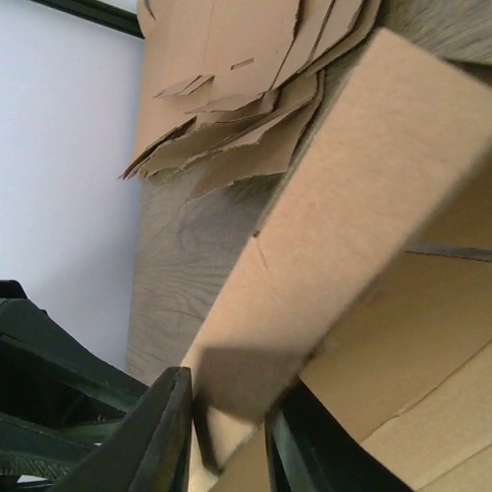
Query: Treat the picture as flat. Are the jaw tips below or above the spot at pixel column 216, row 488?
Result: Above.
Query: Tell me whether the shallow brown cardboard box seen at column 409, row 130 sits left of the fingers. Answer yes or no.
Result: No.
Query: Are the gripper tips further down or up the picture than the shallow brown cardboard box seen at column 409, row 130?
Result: Down.
